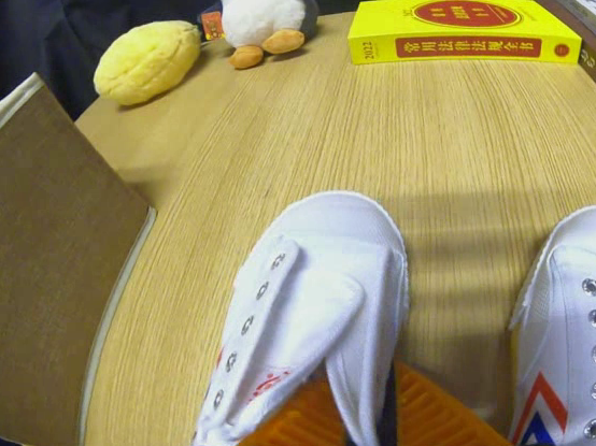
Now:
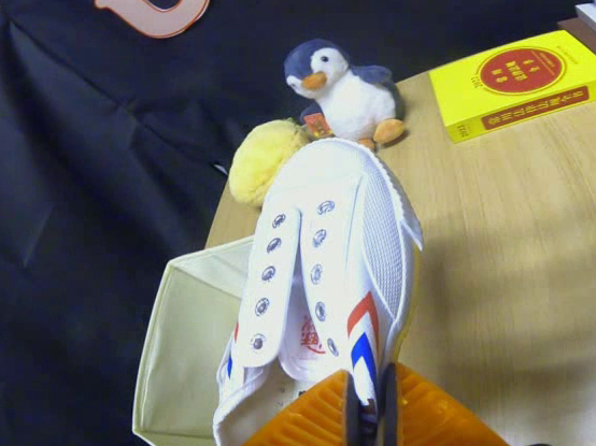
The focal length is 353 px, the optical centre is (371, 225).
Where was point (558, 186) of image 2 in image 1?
[471, 126]
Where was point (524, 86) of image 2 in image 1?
[462, 22]
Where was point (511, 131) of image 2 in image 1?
[429, 66]
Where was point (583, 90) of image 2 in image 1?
[535, 44]
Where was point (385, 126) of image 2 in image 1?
[282, 35]
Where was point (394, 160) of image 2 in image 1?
[278, 74]
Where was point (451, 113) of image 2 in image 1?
[360, 29]
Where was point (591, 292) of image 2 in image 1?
[489, 275]
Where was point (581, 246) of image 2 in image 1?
[486, 204]
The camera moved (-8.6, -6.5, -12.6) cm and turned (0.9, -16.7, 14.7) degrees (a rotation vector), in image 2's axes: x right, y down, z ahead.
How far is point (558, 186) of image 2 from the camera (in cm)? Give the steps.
Same point in image 1: (471, 126)
Lens distortion: too large to triangulate
Depth by eye ≈ 37.0 cm
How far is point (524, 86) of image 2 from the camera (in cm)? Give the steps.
Same point in image 1: (462, 22)
Lens distortion: too large to triangulate
Depth by eye ≈ 42.9 cm
